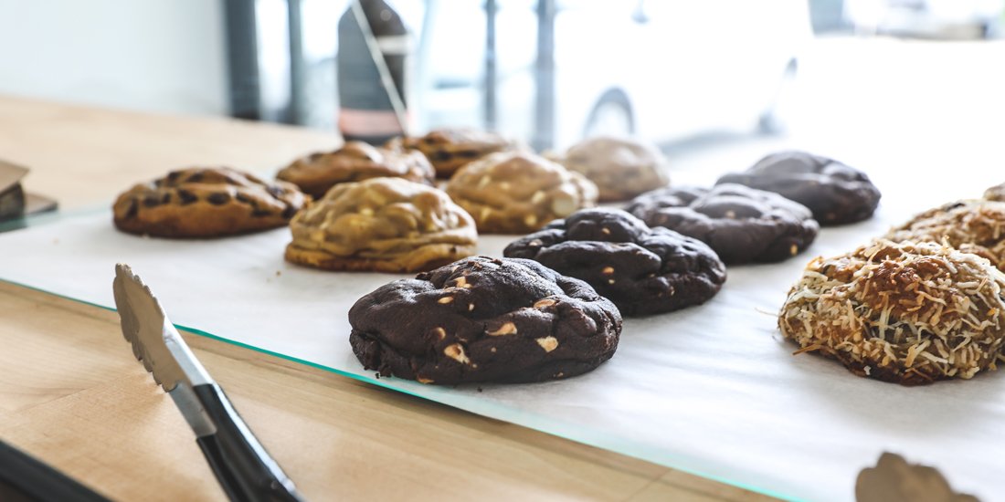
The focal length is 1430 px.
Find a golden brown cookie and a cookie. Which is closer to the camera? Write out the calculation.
Golden brown cookie: pixel (205, 203), depth ≈ 75.1 cm
Cookie: pixel (483, 324), depth ≈ 53.8 cm
Comparison: 53.8 < 75.1
Closer: cookie
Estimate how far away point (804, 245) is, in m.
0.717
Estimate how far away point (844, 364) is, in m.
0.558
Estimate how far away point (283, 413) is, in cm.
51.5
